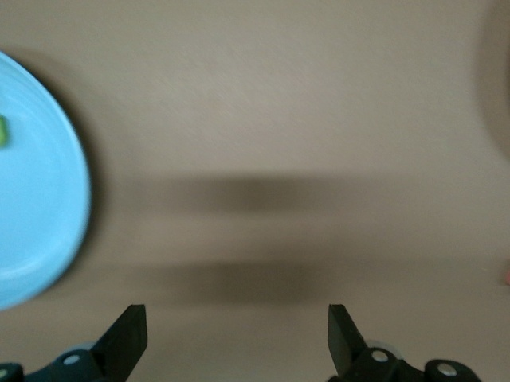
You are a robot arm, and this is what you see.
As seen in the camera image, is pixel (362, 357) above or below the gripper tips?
below
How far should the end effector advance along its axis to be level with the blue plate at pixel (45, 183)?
7.2 centimetres
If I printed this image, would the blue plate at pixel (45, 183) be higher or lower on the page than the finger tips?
higher
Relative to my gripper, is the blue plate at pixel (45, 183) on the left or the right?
left
